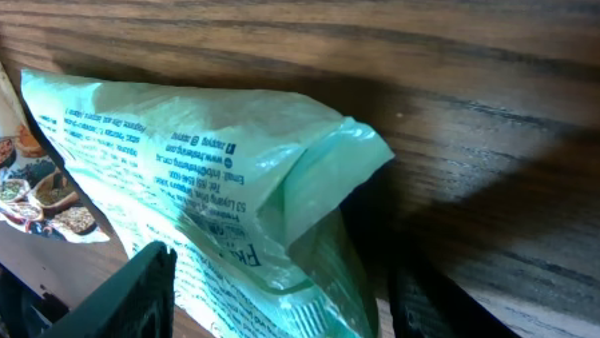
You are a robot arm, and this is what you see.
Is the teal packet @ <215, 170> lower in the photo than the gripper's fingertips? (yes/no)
No.
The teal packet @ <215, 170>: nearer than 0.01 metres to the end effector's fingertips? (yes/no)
No.
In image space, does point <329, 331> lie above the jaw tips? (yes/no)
No.
